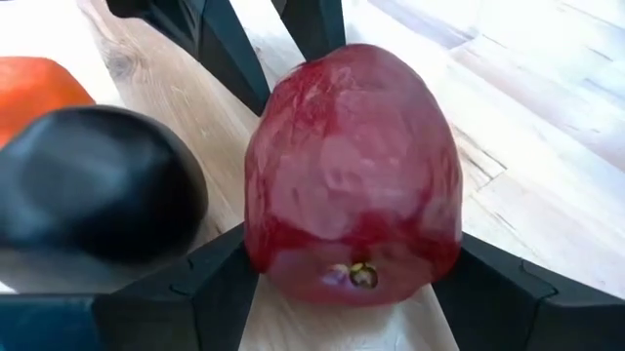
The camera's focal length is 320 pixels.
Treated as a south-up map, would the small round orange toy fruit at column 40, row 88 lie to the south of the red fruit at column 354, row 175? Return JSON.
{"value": "yes"}
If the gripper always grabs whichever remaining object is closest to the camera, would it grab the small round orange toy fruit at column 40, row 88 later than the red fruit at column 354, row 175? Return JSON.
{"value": "yes"}
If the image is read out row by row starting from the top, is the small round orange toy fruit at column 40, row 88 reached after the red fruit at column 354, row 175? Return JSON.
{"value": "no"}
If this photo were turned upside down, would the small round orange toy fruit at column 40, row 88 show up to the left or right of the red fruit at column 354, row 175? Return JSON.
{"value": "right"}
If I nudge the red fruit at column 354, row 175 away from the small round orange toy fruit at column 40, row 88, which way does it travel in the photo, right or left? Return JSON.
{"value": "right"}
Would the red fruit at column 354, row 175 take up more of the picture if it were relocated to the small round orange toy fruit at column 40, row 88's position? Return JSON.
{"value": "no"}
